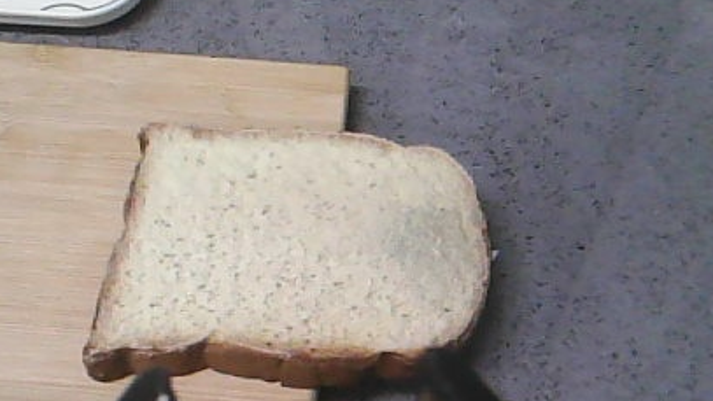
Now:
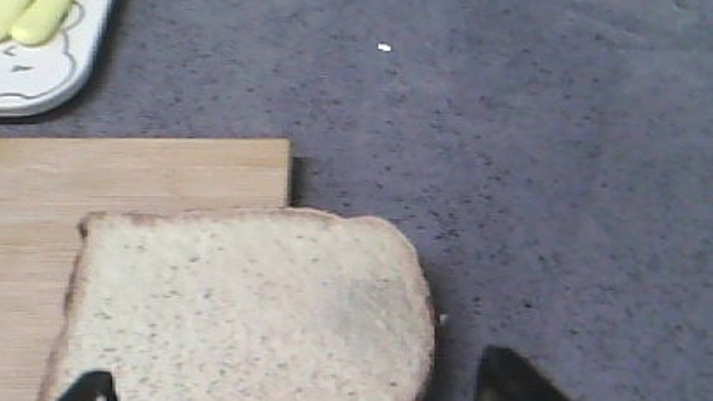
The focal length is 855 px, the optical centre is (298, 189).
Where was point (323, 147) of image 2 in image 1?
[379, 78]
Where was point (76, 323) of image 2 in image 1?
[136, 227]
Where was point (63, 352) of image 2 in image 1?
[125, 255]
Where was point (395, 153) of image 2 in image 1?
[452, 88]
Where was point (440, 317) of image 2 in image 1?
[493, 252]
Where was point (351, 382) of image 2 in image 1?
[405, 305]
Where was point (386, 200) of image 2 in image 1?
[441, 135]
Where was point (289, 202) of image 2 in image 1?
[346, 128]
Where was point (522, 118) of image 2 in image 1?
[584, 61]
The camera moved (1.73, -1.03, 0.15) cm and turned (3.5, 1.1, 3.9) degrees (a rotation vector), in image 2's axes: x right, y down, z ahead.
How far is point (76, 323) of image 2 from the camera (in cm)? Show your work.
In image 1: (136, 227)
Lens distortion: small
Without the rotation = (136, 227) rotated by (-3.5, -1.1, -3.9) degrees = (123, 291)
Disparity in x = 123 − 76 = 47 px
Pixels from centre = 123 − 298 = -175 px
Depth = (focal length × move right − pixels from centre × move ahead) / disparity = (855 × 1.73 − (-175) × 0.15) / 47 = (1479.15 − (-26.25)) / 47 = 1505.4 / 47 = 32.0 cm
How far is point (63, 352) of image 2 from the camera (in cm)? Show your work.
In image 1: (125, 255)
Lens distortion: small
Without the rotation = (125, 255) rotated by (-3.5, -1.1, -3.9) degrees = (113, 321)
Disparity in x = 113 − 63 = 50 px
Pixels from centre = 113 − 298 = -185 px
Depth = (focal length × move right − pixels from centre × move ahead) / disparity = (855 × 1.73 − (-185) × 0.15) / 50 = (1479.15 − (-27.75)) / 50 = 1506.9 / 50 = 30.1 cm
